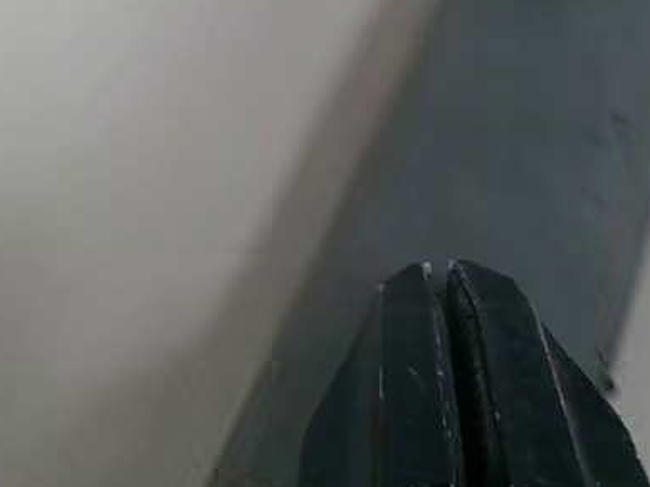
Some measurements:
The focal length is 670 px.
For the surface at [360, 229] versus the surface at [311, 88], closer to the camera is the surface at [360, 229].
The surface at [311, 141] appears at a camera distance of 14 cm.
From the viewpoint, the surface at [539, 272] is farther than the surface at [508, 346] by approximately 3 cm.
The picture puts the surface at [289, 366] at a depth of 9 cm.
Taking depth into account, the surface at [508, 346] and the surface at [539, 272] are 4 cm apart.
From the surface at [558, 293] to the surface at [289, 366] it is 4 cm.
